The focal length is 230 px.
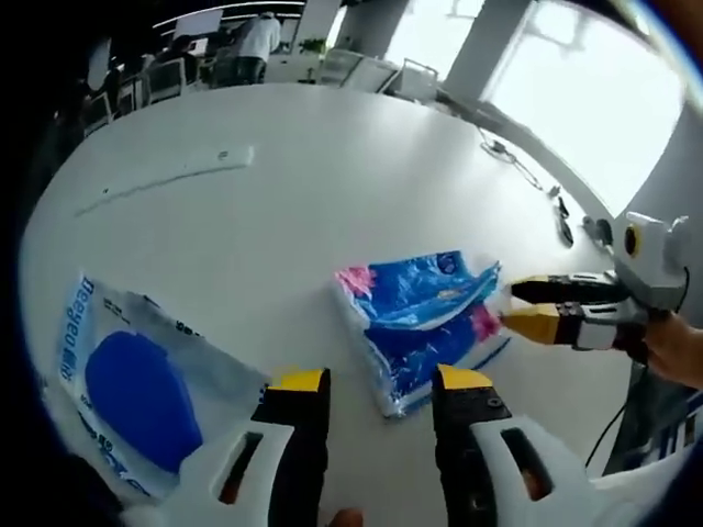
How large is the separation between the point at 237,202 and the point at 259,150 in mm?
114

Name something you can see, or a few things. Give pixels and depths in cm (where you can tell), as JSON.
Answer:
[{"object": "blue tissue pack", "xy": [422, 323], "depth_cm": 13.5}, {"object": "long thin strip", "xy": [165, 176]}, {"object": "white table", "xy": [275, 220], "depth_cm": 19.2}]

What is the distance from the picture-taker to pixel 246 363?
0.118 meters

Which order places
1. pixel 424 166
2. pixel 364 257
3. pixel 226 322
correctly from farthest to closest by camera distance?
1. pixel 424 166
2. pixel 364 257
3. pixel 226 322

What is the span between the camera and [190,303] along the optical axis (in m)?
0.125

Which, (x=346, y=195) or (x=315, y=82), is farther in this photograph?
(x=315, y=82)

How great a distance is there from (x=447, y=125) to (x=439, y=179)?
508 mm

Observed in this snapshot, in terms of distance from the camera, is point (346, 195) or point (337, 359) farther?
point (346, 195)

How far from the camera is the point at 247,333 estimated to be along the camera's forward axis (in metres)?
0.130

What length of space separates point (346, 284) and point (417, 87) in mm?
2093

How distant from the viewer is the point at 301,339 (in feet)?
0.458

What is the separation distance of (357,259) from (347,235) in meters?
0.028

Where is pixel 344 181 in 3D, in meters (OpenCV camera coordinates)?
(-0.033, -0.103, 0.256)

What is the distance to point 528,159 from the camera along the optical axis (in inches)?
38.66

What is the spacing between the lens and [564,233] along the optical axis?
427 millimetres

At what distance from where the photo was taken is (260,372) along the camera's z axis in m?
0.110

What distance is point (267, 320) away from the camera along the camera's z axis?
5.51 inches

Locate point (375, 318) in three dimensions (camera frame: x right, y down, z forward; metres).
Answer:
(0.001, 0.026, 0.122)
